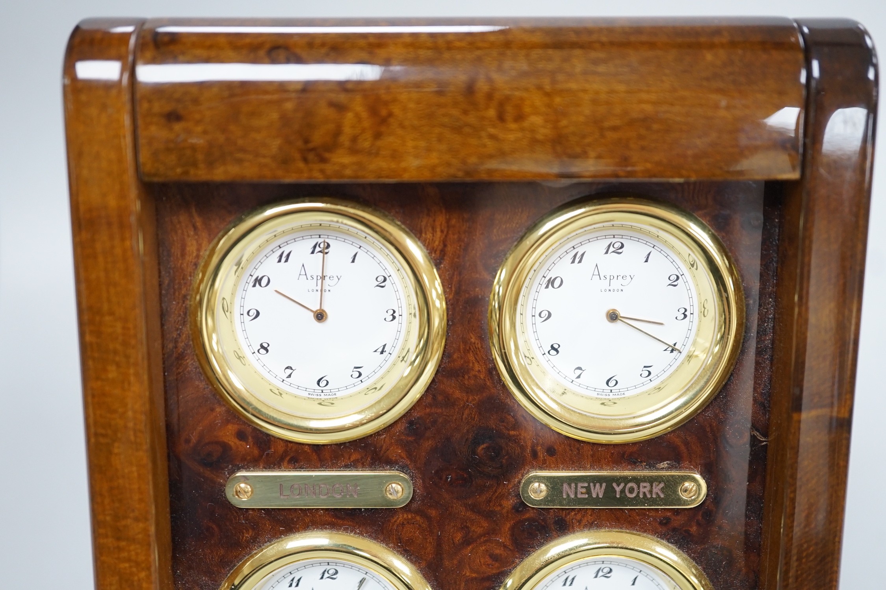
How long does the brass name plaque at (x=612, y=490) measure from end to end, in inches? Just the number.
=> 1.6
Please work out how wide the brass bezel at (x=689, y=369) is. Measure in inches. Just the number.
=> 2.2
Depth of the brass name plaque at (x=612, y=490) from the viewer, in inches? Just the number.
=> 10.6
